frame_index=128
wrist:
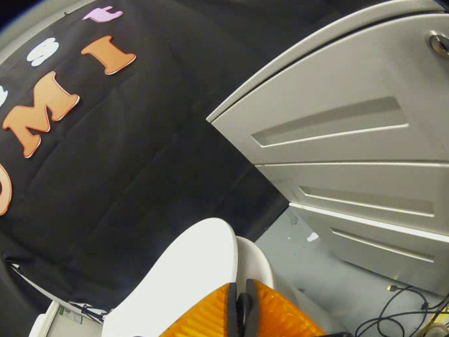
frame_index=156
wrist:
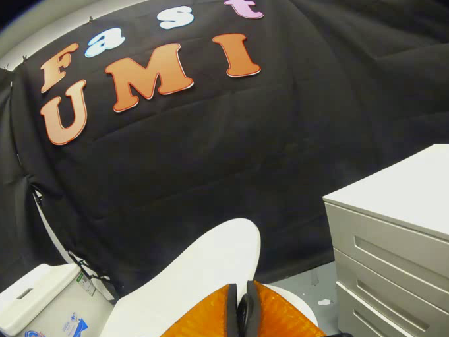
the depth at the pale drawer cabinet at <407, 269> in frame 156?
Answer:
16.1 centimeters
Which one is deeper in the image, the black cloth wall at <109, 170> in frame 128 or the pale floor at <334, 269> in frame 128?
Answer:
the black cloth wall
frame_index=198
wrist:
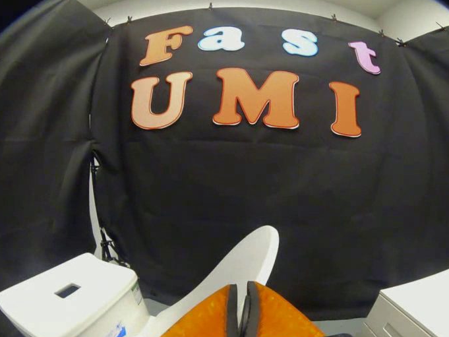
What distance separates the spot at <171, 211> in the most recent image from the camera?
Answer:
109.5 centimeters
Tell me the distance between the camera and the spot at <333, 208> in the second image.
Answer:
34.1 centimeters
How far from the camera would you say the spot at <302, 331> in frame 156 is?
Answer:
6.3 centimeters
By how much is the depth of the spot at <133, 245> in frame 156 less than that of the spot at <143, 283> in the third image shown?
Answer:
19.1 centimeters
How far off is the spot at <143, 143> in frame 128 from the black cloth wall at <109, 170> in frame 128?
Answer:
18.3 centimeters
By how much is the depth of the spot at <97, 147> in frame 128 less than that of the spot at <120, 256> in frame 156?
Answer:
33.5 centimeters
